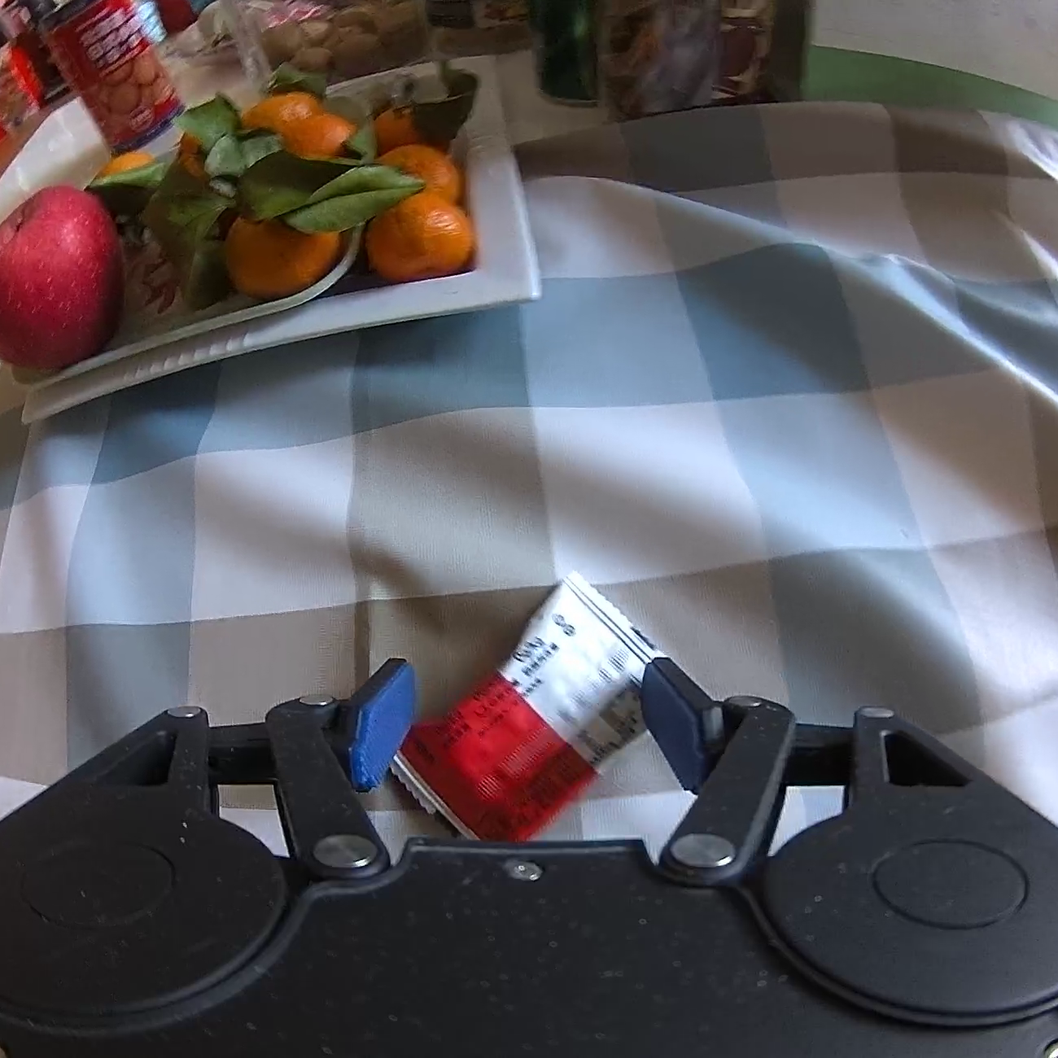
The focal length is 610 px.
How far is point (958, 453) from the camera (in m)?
0.178
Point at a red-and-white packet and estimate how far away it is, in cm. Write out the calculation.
Pixel: (531, 736)
Endpoints: (490, 676), (591, 779)
Apparent size = sqrt((591 - 490)**2 + (779 - 676)**2) = 144 px
Real size ~ 3.8 cm
Distance = focal length * real size / apparent size = 610 * 3.8 / 144 = 16.1 cm
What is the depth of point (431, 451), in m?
0.195
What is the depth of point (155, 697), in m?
0.172
